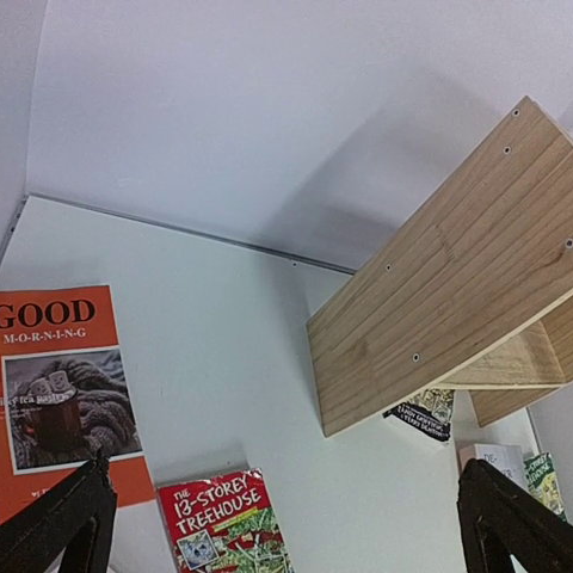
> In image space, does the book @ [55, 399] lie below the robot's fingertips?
No.
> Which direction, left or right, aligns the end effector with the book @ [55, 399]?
Left.
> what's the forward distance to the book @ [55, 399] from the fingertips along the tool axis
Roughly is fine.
23 centimeters.
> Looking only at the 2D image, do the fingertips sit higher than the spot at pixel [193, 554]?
Yes.
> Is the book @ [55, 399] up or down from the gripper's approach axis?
Down.
